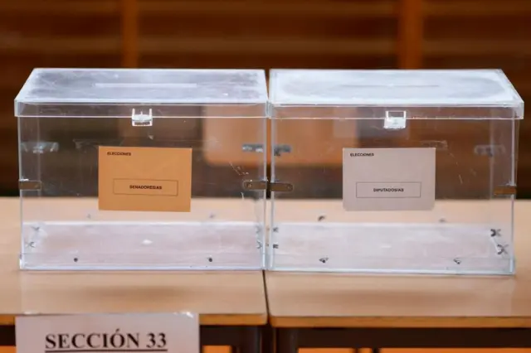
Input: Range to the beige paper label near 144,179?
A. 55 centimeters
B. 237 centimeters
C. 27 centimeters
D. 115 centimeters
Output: B
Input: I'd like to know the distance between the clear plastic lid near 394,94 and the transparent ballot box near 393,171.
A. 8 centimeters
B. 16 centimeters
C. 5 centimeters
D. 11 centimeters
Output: B
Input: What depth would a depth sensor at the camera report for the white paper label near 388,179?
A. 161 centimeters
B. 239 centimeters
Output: B
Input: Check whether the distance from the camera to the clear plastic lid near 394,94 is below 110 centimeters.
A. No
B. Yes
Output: A
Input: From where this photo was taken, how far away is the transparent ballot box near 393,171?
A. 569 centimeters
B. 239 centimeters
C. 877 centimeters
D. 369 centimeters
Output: B
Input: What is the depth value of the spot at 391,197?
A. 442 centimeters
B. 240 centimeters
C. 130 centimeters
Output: B
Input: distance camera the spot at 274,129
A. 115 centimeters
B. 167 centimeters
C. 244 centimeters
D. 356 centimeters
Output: C
